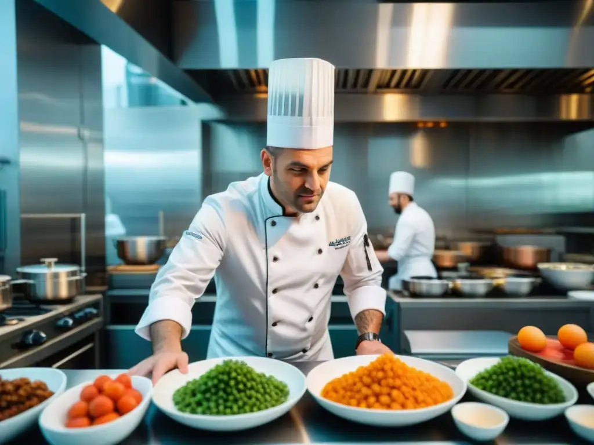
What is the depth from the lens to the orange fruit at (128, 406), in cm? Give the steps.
Edge pixels: (117, 409), (135, 398)
Physical size across the view ≈ 4.2 cm
Size in pixels = √((135 - 117)² + (409 - 398)²) = 21 px
Focal length ≈ 480 px
Distance from the camera = focal length × physical size / size in pixels = 480 × 4.2 / 21 = 96.0 cm
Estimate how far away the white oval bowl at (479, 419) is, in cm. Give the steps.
Edge pixels: (450, 410), (504, 430)
Physical size across the view ≈ 11.3 cm
Size in pixels = √((504 - 450)² + (430 - 410)²) = 58 px
Distance from the camera = focal length × physical size / size in pixels = 480 × 11.3 / 58 = 93.5 cm
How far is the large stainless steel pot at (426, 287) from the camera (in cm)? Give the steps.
Edge pixels: (402, 287), (450, 287)
Physical size across the view ≈ 30.1 cm
Size in pixels = 450 - 402 = 48 px
Distance from the camera = focal length × physical size / size in pixels = 480 × 30.1 / 48 = 301.0 cm
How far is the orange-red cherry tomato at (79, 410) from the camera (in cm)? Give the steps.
Edge pixels: (67, 411), (88, 411)
Physical size across the view ≈ 3.8 cm
Size in pixels = 88 - 67 = 21 px
Distance from the camera = focal length × physical size / size in pixels = 480 × 3.8 / 21 = 86.9 cm
